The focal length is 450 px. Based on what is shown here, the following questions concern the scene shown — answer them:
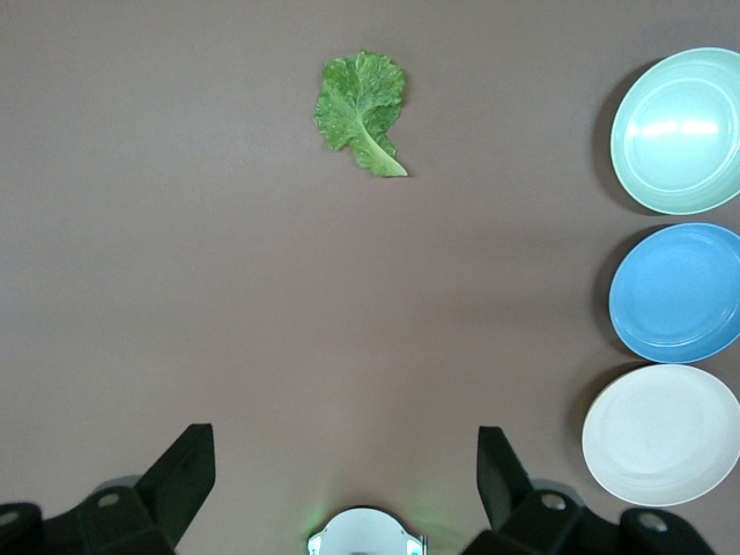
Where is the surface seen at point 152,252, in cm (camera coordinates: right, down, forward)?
(-32.3, -4.3, 65.0)

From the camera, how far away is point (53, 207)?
64.1cm

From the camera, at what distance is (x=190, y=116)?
0.603 m

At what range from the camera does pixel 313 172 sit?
24.14 inches

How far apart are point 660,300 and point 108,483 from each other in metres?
0.916

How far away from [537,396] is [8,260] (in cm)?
81.8

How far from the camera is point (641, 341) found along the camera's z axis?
633 mm

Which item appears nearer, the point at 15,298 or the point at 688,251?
the point at 688,251

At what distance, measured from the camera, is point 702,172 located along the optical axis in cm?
57.9

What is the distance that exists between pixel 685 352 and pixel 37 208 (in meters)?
0.953

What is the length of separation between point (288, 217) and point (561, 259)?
386mm

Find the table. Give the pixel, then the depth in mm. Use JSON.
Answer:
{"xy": [346, 446], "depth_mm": 709}

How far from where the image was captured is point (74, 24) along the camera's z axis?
0.583 metres

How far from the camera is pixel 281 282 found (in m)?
0.652

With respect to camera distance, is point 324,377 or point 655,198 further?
point 324,377

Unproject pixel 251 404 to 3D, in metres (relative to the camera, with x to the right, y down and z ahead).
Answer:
(-0.191, 0.190, 0.700)

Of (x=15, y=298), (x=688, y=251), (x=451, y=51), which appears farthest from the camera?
(x=15, y=298)

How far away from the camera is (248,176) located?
2.028 ft
